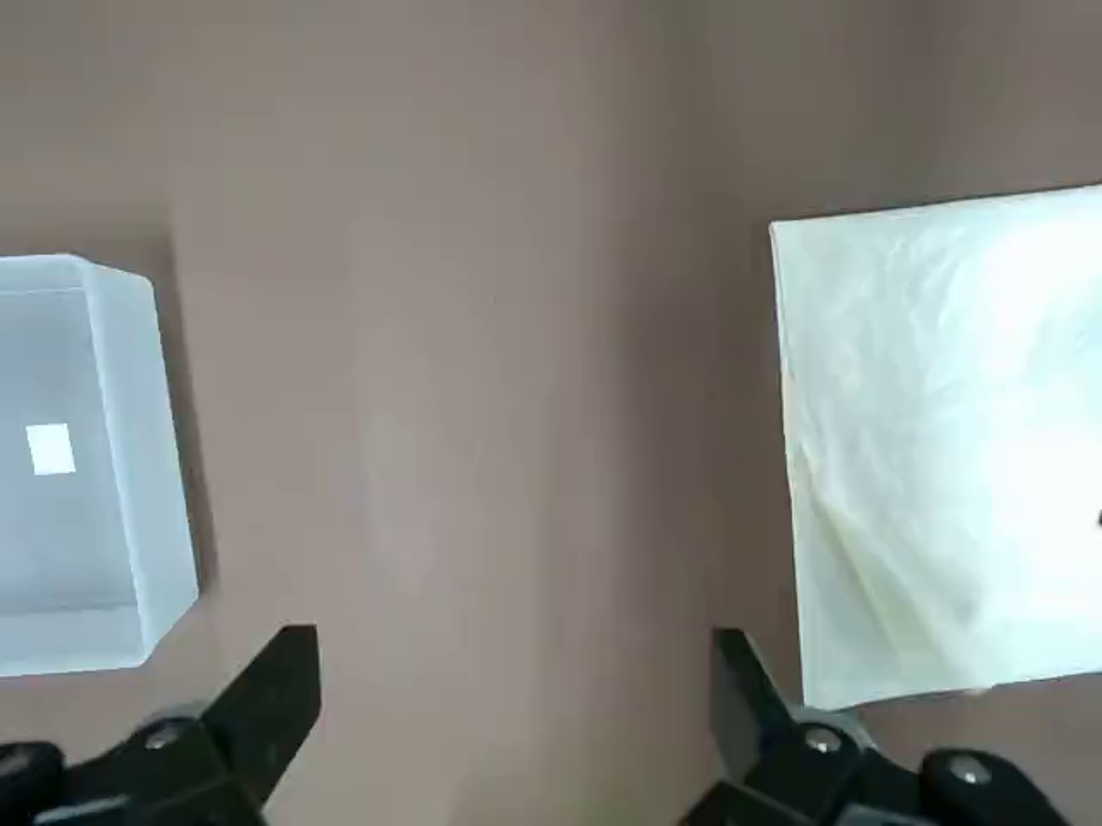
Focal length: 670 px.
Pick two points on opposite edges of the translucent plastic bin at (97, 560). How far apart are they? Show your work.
Real size ≈ 31.4 cm
Opposite edges: (99, 265), (99, 668)
Size in pixels = 668 − 265 = 403 px
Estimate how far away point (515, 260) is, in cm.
58.8
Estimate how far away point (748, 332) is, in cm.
60.4
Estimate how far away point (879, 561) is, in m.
0.64
